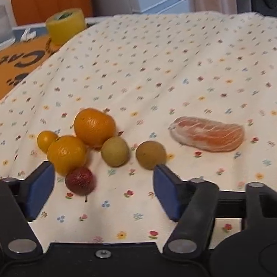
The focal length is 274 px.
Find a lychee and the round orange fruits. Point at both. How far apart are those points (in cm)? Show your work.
Lychee: at (80, 180), depth ~ 23.2 cm
Round orange fruits: at (94, 127), depth ~ 26.4 cm
Gap across the image ~ 4.6 cm
Depth gap = 26.4 - 23.2 = 3.2 cm
Distance = sqrt(gap across the image**2 + depth gap**2) = sqrt(4.6**2 + 3.2**2) = 5.6 cm
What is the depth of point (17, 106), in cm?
38.9
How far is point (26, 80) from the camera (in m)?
0.43
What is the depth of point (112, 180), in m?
0.24
